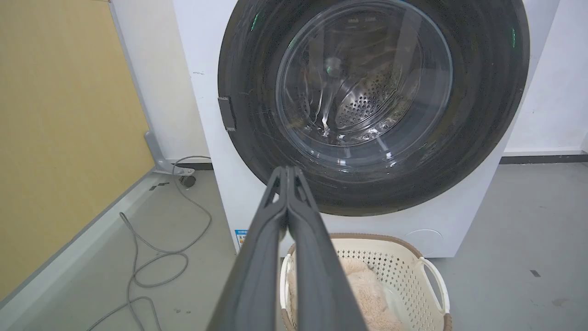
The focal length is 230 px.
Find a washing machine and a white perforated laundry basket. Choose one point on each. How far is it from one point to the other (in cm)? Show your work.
Washing machine: at (358, 90), depth ≈ 44.8 cm
White perforated laundry basket: at (387, 253), depth ≈ 54.5 cm
Offset in the image plane ≈ 38.2 cm
Depth offset = 54.5 - 44.8 = 9.7 cm
Straight-line distance = √(offset in the image plane² + depth offset²) = √(38.2² + 9.7²) = 39.4 cm
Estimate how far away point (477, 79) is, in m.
0.349
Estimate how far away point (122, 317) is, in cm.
55.9
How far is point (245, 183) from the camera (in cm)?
52.0
